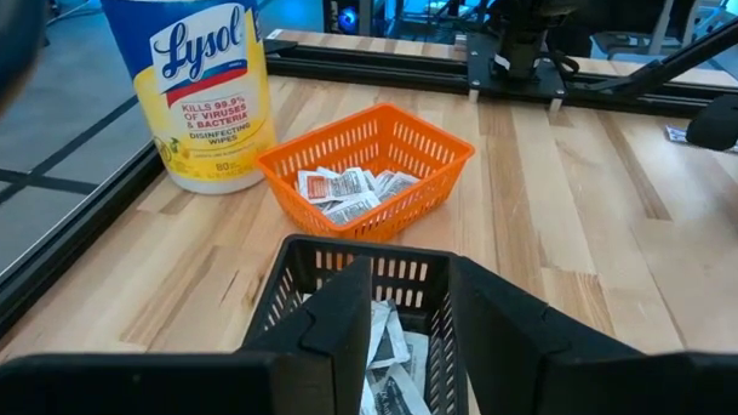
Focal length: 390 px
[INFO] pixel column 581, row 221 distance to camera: 35.8 centimeters
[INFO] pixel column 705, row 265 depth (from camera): 32.0 centimeters
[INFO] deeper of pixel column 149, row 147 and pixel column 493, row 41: pixel column 493, row 41
